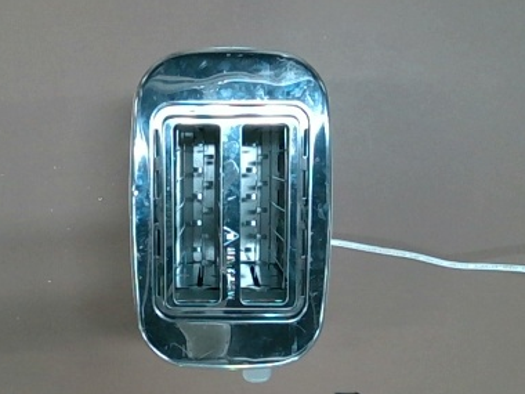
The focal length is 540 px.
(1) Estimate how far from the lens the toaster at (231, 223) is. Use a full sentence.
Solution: Measured from the camera, the toaster at (231, 223) is 41.0 cm away.
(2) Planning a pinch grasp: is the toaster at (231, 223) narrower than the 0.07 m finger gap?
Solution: No.
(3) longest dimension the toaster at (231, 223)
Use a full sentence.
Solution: In the real world, the longest dimension of the toaster at (231, 223) is about 24.5 cm.
